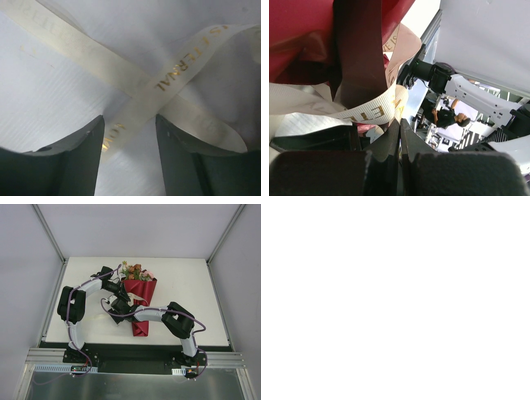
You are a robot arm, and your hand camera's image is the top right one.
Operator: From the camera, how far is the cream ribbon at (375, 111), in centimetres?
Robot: 12.1 centimetres
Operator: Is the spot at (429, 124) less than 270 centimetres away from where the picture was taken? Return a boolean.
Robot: False
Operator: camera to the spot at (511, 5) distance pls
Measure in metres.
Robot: 0.597 metres
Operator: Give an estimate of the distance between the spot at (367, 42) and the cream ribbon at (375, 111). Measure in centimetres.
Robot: 4.8 centimetres
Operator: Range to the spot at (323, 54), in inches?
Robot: 4.2 inches
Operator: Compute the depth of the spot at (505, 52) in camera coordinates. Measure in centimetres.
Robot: 74.1 centimetres
